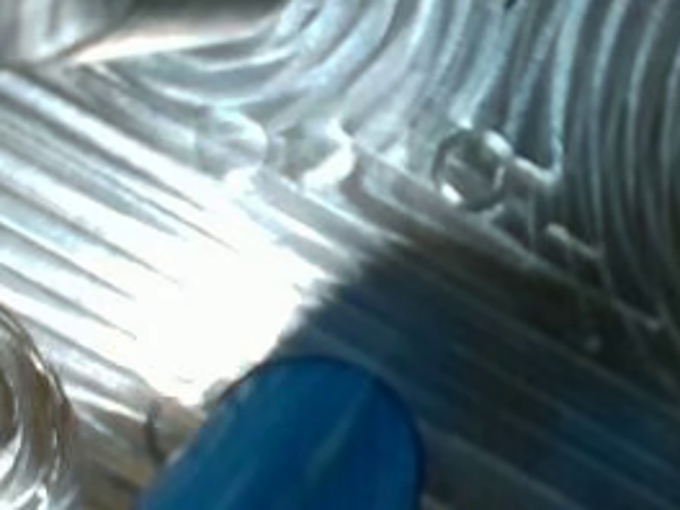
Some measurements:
depth from camera for the point at (609, 191)
(in metres) Digits only.
Answer:
0.125
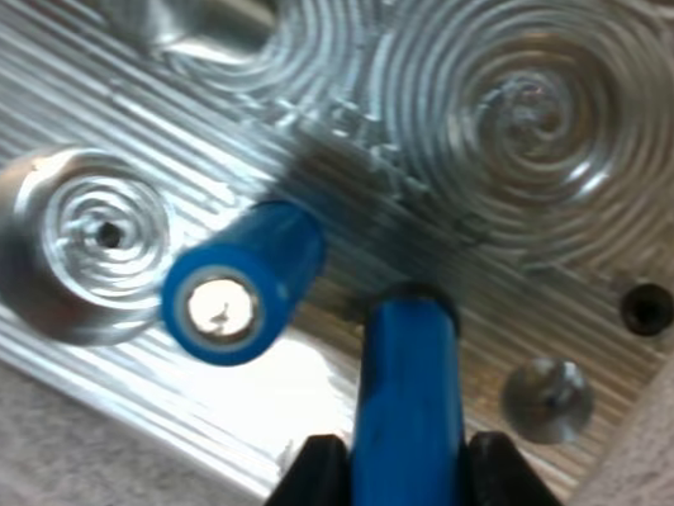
depth from camera for the blue cylinder @ (408, 407)
(in metres) Digits only.
Answer:
0.110
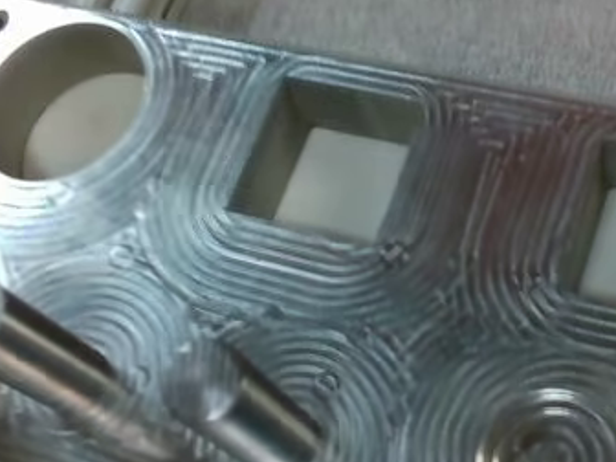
depth from camera for the point at (22, 365)
(in metres) Digits only.
Answer:
0.242
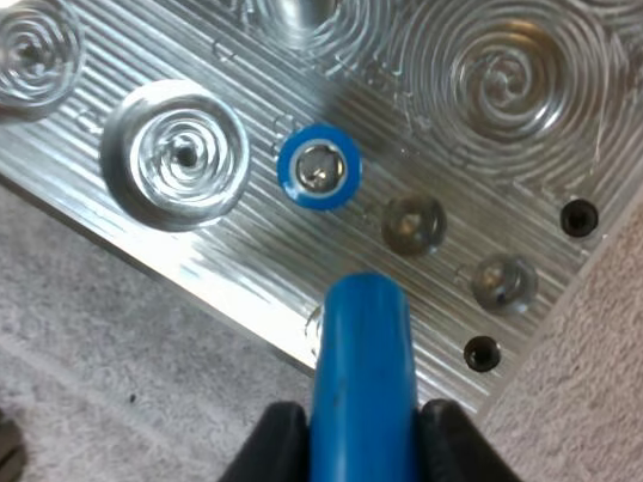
depth from camera for the fixture @ (506, 66)
(in metres) Digits only.
Answer:
0.198
